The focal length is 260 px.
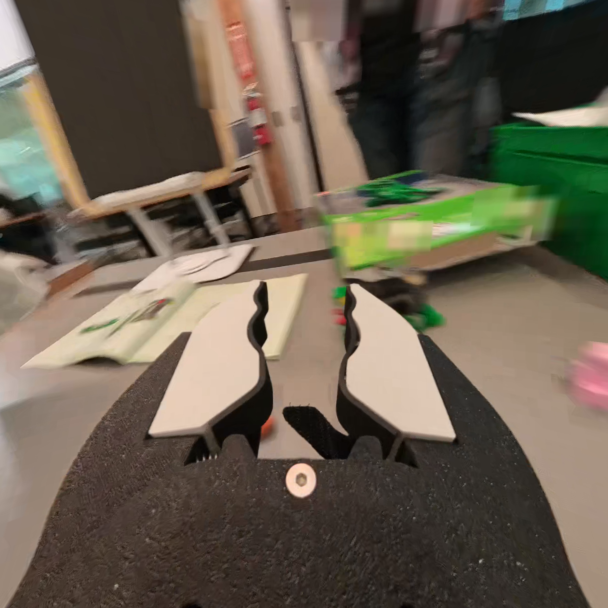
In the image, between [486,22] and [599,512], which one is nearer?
[599,512]

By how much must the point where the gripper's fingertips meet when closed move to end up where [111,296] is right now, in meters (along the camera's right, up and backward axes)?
(-0.392, 0.005, -0.375)

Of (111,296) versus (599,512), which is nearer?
(599,512)

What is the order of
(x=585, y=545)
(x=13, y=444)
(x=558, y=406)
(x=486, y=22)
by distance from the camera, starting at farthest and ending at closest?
1. (x=486, y=22)
2. (x=13, y=444)
3. (x=558, y=406)
4. (x=585, y=545)

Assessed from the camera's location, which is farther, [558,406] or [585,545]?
[558,406]

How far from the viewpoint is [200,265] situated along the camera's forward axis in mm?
529

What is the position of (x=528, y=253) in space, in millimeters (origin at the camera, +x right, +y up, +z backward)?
(276, 62, -314)

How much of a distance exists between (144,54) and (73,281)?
0.568 meters

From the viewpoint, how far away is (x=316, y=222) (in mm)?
3033

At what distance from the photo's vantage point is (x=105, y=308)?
0.470 m

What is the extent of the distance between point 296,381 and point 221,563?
0.193 m

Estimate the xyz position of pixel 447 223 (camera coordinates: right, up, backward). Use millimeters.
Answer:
(156, 88, -278)

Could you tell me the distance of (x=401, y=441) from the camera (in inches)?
2.41

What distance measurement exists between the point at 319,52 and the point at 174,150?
733 millimetres

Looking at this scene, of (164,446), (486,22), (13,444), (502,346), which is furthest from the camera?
(486,22)

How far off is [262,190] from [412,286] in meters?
3.975

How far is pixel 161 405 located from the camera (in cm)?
6.7

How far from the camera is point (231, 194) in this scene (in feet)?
7.754

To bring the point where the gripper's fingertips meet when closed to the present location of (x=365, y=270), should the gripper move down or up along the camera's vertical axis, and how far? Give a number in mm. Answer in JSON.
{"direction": "up", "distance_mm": 27}

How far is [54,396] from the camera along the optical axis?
0.948ft

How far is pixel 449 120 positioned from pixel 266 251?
2.177ft

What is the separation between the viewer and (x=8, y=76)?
3.323 metres

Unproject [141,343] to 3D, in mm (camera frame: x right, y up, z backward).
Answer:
(-213, -51, -335)

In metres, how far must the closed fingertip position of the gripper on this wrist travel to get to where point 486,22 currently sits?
0.980

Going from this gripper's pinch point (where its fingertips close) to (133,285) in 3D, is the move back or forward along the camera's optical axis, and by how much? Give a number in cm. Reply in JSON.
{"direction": "forward", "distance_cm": 39.9}

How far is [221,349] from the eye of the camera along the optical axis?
0.278 feet

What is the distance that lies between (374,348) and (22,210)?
412.6cm
